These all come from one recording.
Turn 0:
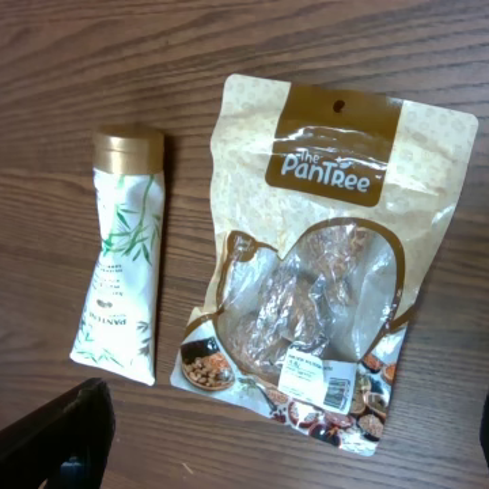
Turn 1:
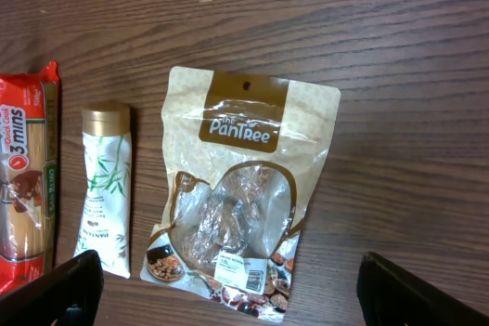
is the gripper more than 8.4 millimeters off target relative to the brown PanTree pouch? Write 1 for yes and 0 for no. 1
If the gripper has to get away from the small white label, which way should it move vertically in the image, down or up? up
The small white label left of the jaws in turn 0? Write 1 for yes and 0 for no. 0
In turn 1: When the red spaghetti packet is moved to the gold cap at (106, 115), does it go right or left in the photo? right
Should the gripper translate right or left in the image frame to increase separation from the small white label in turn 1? left
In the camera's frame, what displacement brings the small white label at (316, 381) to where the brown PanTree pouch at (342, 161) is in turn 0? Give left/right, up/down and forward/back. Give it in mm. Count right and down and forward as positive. 15, -139, -27
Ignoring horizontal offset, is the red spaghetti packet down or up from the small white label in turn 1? up
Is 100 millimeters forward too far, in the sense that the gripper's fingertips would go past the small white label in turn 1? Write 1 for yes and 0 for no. 0
